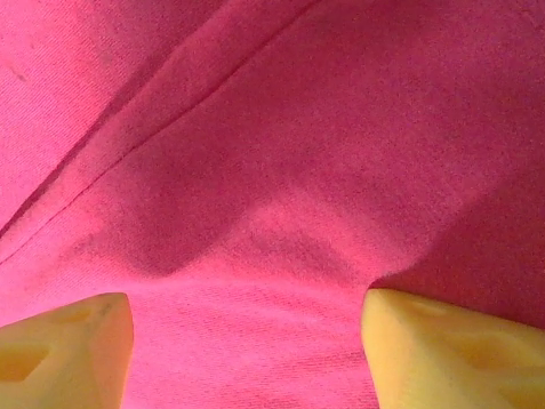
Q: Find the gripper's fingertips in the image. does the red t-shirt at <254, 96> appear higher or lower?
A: higher
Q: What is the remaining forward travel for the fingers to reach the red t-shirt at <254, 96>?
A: approximately 1.5 centimetres
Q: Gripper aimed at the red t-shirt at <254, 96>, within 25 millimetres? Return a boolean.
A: false
